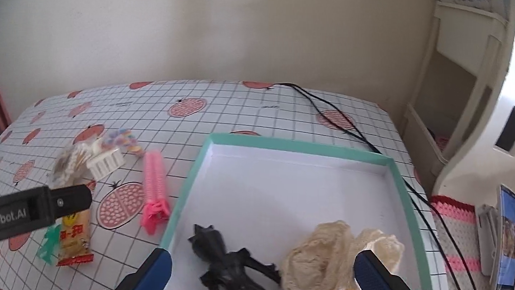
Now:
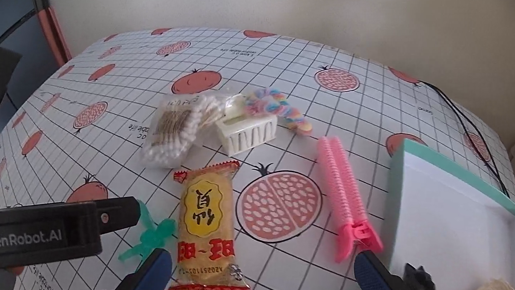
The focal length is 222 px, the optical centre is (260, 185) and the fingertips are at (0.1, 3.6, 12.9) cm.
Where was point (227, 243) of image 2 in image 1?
[80, 226]
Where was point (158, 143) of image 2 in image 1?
[55, 179]
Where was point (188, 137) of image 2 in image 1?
[68, 172]
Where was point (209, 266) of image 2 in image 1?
[71, 242]
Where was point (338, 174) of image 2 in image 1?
[148, 175]
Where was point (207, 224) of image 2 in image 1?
[72, 218]
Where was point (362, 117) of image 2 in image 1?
[196, 130]
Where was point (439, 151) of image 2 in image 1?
[274, 135]
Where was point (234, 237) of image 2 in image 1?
[93, 229]
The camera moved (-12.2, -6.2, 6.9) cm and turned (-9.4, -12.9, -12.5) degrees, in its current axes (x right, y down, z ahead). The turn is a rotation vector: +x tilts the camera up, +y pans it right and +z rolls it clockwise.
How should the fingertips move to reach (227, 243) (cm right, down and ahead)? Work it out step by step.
In image 1: (80, 226)
Lens distortion: significant, but it mostly cancels in the depth
Corrected for the turn = (80, 226) rotated by (9.4, 12.9, 12.5) degrees = (151, 157)
Shift in y = 157 − 243 = -86 px
Pixels from centre = 157 − 185 = -28 px
Depth = (focal length × move down − pixels from centre × move ahead) ÷ shift = (222 × (-6.2) − (-28) × 6.9) ÷ (-86) = (-1376.4 − (-193.2)) ÷ (-86) = -1183.2 ÷ (-86) = 13.8 cm
Right of the camera = (x − centre x) × depth ÷ focal length = (227 − 260) × 13.8 ÷ 222 = -2.1 cm
Down from the camera = (y − centre y) × depth ÷ focal length = (243 − 185) × 13.8 ÷ 222 = 3.6 cm
Offset = (right, down, depth) − fingertips = (-2.1, 3.6, 13.8) − (0.1, 3.6, 12.9) = (-2.2, 0.0, 0.9) cm
Is that point where the fingertips would close? maybe
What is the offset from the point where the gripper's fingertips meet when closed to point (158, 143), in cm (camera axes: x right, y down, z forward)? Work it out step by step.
In image 1: (55, 179)
Lens distortion: too large to triangulate
Depth by eye ≈ 17.5 cm
Right of the camera ≈ -8.9 cm
Down from the camera ≈ -3.7 cm
Offset = (right, down, depth) − fingertips = (-8.9, -3.7, 17.5) − (0.1, 3.6, 12.9) = (-9.0, -7.3, 4.6) cm
Is that point where the fingertips would close? no
